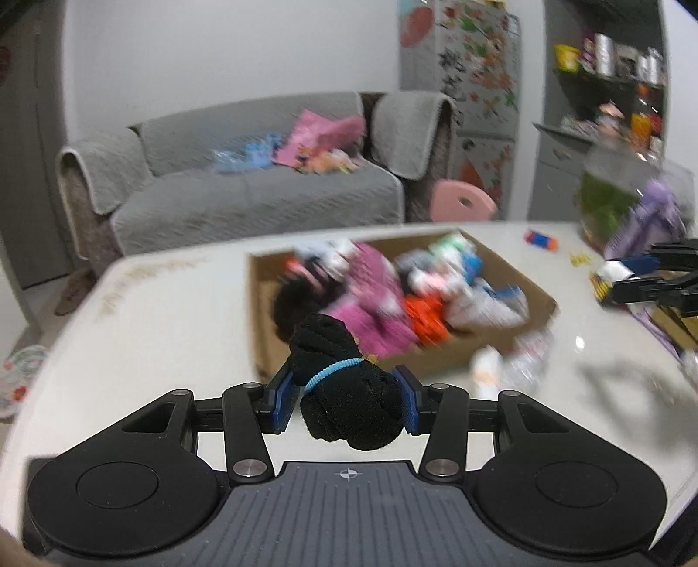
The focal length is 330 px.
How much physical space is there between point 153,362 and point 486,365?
35.5cm

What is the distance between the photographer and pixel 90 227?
3.319 feet

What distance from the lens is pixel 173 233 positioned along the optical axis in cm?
110.0

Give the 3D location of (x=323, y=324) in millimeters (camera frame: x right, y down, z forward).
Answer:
(-11, 12, 141)

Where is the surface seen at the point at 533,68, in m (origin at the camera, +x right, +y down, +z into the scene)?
(0.897, -1.111, 1.099)

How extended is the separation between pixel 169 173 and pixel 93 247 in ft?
1.97

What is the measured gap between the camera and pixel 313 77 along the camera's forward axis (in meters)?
1.48

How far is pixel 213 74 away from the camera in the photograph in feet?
4.43

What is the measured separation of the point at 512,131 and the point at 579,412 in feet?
5.20

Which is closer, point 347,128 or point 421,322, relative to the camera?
point 421,322

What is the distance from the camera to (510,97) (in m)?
1.25

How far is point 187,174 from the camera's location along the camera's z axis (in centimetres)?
140.4

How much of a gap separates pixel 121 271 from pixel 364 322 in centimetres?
49.2

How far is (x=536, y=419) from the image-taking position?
8.0cm

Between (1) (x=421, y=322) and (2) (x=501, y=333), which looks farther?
(1) (x=421, y=322)

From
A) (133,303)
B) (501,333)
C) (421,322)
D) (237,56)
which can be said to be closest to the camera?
(501,333)

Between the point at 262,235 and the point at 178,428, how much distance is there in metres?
1.18

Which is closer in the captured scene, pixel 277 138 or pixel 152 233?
pixel 152 233

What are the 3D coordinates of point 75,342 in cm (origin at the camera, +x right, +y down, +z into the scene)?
(-38.6, 6.4, 33.8)

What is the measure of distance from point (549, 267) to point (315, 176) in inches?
39.30

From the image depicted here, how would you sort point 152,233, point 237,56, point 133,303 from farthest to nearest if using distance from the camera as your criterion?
point 237,56 → point 152,233 → point 133,303

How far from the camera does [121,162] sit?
1.11 meters

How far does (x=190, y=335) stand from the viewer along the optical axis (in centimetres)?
36.5
